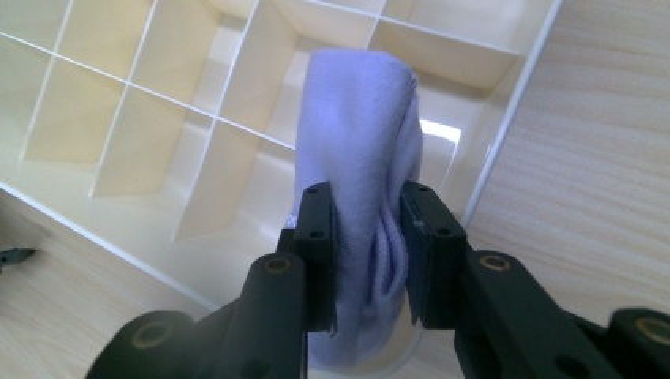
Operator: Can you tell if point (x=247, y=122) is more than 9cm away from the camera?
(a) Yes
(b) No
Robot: (a) Yes
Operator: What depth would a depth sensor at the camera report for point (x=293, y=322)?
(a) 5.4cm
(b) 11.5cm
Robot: (a) 5.4cm
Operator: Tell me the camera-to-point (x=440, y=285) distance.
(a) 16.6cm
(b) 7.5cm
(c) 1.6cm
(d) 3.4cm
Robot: (b) 7.5cm
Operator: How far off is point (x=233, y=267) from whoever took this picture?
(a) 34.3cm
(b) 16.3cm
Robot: (b) 16.3cm
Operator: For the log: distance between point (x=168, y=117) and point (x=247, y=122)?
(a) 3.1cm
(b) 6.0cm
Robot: (b) 6.0cm
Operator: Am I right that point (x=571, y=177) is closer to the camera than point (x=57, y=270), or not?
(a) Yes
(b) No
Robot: (a) Yes
